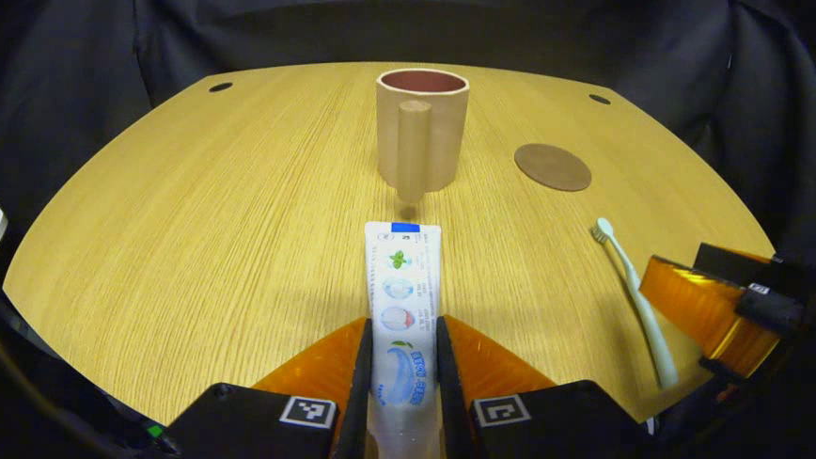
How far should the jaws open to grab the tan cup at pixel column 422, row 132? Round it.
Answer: 6 cm
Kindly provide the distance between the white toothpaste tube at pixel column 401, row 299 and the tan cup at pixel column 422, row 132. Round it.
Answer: 11 cm
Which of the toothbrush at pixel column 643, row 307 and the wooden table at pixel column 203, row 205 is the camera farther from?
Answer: the wooden table
